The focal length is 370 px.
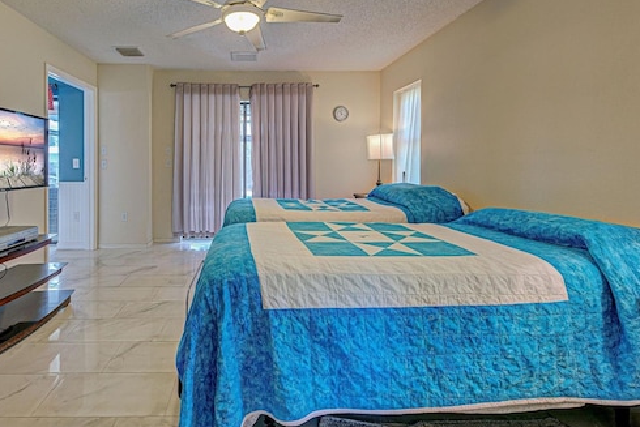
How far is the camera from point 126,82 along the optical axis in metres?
4.48

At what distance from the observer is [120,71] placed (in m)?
4.46

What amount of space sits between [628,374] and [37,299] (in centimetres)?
347

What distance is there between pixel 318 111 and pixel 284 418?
4377 millimetres

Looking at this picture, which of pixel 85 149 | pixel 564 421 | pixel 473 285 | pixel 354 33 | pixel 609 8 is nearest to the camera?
pixel 473 285

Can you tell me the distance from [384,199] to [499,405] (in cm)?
242

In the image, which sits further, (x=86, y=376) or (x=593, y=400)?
(x=86, y=376)

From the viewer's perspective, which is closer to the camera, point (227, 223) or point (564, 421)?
point (564, 421)

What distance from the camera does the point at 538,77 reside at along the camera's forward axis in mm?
2455

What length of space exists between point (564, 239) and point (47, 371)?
263 cm

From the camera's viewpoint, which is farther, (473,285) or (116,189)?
(116,189)

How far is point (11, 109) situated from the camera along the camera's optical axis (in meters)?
2.83

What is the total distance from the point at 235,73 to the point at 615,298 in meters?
4.63

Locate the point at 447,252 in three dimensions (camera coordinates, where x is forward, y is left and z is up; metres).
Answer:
(1.67, -0.54, -0.17)

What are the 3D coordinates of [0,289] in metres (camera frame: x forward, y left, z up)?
(2.19, 2.04, -0.48)

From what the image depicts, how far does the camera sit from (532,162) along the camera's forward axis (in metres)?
2.53

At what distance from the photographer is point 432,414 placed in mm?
1701

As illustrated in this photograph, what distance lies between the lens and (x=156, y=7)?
285cm

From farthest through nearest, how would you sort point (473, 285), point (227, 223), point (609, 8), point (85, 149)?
1. point (85, 149)
2. point (227, 223)
3. point (609, 8)
4. point (473, 285)

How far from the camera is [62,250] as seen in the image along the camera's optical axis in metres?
4.45

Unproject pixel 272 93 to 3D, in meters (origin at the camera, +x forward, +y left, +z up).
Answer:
(4.90, 0.66, 1.61)

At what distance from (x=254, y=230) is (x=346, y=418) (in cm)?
105

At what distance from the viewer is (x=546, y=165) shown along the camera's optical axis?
2413 mm
